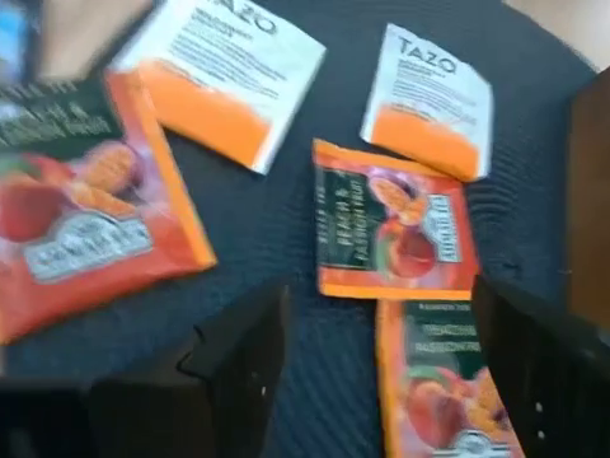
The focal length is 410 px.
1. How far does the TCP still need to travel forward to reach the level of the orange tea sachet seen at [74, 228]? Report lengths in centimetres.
2.1
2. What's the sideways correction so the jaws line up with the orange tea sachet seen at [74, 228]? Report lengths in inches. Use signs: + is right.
-3.5
